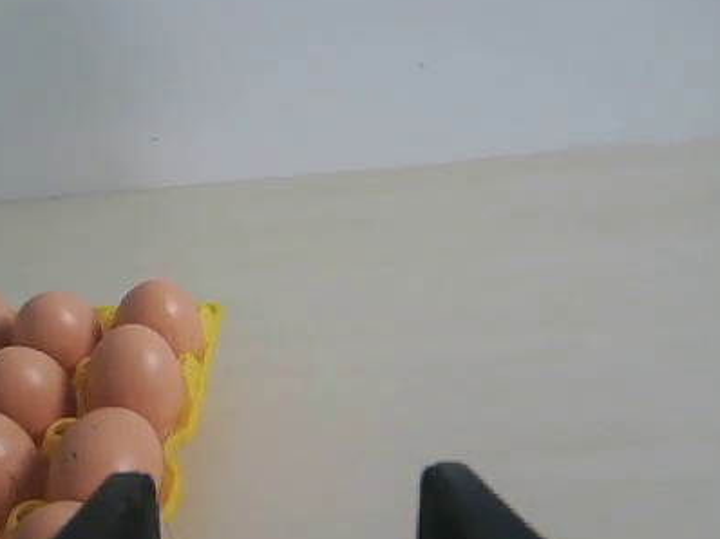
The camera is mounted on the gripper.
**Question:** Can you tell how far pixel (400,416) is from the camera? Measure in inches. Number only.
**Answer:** 17.4

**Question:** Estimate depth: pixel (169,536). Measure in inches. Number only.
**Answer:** 14.8

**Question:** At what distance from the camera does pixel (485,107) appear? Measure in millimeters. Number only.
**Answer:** 691

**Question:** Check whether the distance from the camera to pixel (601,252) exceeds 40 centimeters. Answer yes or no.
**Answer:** Yes

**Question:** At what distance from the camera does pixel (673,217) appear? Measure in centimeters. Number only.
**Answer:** 60.9

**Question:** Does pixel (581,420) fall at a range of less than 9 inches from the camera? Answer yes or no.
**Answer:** No

